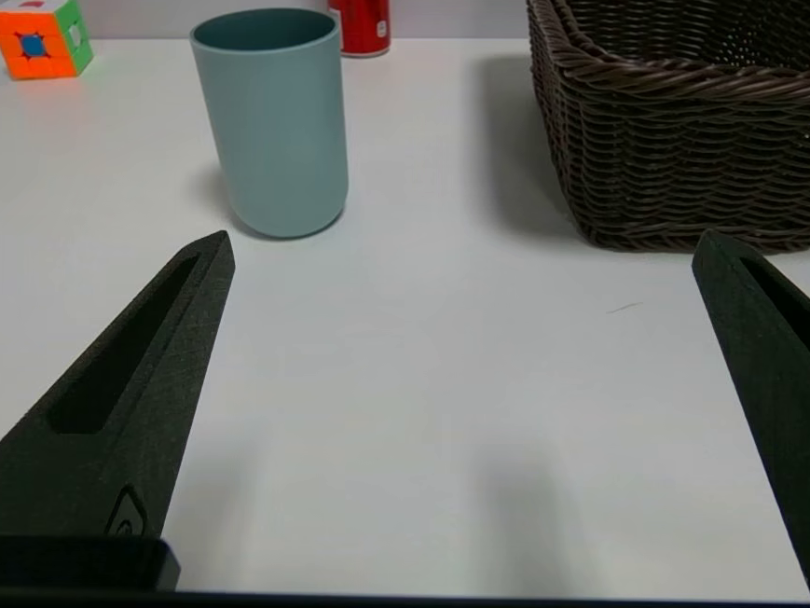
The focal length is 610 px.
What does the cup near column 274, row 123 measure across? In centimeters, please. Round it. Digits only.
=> 7
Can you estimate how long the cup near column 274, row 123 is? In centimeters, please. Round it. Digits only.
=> 12
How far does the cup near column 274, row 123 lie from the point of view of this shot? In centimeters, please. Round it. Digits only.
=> 29
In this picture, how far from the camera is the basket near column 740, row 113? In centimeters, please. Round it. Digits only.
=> 25
